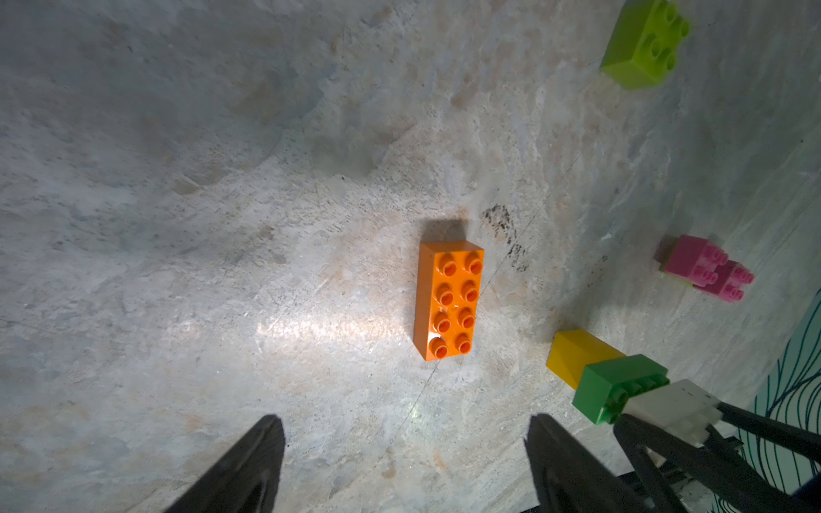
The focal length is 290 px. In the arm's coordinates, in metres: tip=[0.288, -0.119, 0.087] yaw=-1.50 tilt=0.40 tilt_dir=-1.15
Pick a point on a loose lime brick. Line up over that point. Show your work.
Loose lime brick: pixel (644, 42)
Going straight down, the gripper lands at: (355, 312)
Offset right in the image ≈ 0.165 m
Offset up in the image ≈ 0.134 m
Image right, in the arm's axes = (cos(yaw), sin(yaw)) = (cos(-1.50), sin(-1.50)) = (0.071, -0.997)
Image up, in the arm's axes = (-sin(yaw), cos(yaw)) = (0.997, 0.071)
Move = offset right × image right + offset up × image up = 0.165 × (0.071, -0.997) + 0.134 × (0.997, 0.071) = (0.145, -0.155) m
New position = tip + move = (0.288, -0.119) + (0.145, -0.155) = (0.433, -0.274) m
Length of the move = √(0.145² + (-0.155)²) = 0.212 m
Lined up before moving (within 0.02 m)? 0.212 ≥ 0.02, so no
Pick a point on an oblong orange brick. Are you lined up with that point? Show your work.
Oblong orange brick: pixel (449, 307)
Going straight down, the gripper lands at: (355, 312)
Offset right in the image ≈ 0.047 m
Offset up in the image ≈ 0.004 m
Image right, in the arm's axes = (cos(yaw), sin(yaw)) = (cos(-1.50), sin(-1.50)) = (0.071, -0.997)
Image up, in the arm's axes = (-sin(yaw), cos(yaw)) = (0.997, 0.071)
Move = offset right × image right + offset up × image up = 0.047 × (0.071, -0.997) + 0.004 × (0.997, 0.071) = (0.007, -0.047) m
New position = tip + move = (0.288, -0.119) + (0.007, -0.047) = (0.295, -0.166) m
Length of the move = √(0.007² + (-0.047)²) = 0.048 m
Lined up (within 0.02 m)? 0.048 ≥ 0.02, so no
